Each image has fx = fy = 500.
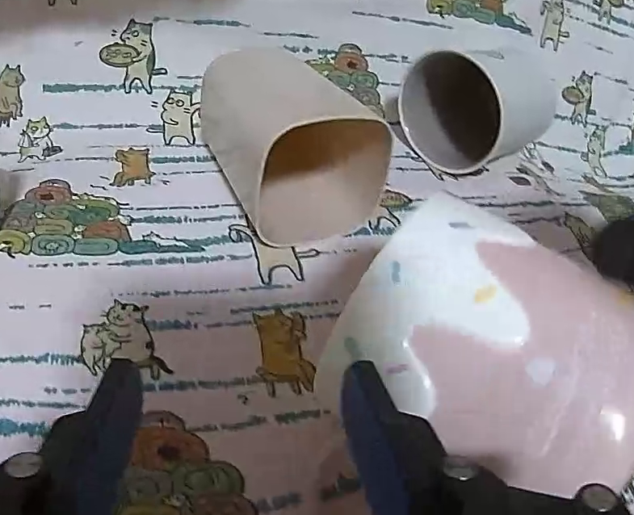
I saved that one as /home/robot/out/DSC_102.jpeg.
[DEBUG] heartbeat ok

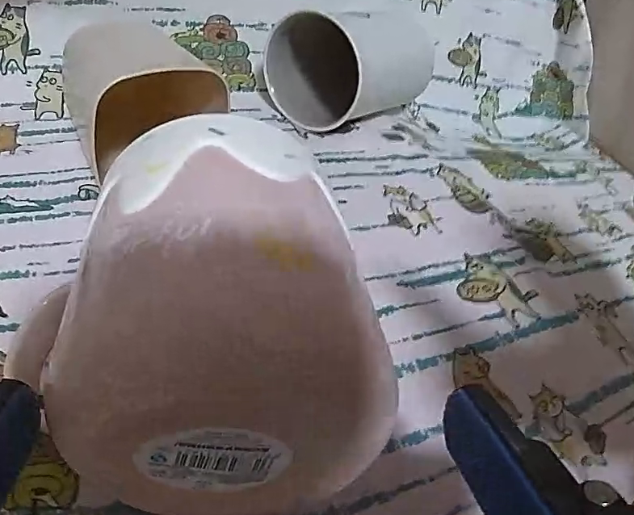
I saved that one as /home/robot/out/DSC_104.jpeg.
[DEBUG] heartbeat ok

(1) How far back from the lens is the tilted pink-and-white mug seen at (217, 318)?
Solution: About 9 centimeters.
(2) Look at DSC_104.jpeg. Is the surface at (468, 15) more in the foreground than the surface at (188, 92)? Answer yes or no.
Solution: No.
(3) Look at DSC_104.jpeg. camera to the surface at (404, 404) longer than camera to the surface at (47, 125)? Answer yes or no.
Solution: No.
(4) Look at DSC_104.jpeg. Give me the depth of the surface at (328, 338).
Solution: About 10 centimeters.
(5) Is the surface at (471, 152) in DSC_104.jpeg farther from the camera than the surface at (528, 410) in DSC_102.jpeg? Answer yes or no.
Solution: Yes.
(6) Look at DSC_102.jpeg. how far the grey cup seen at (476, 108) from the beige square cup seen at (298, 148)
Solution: About 16 centimeters.
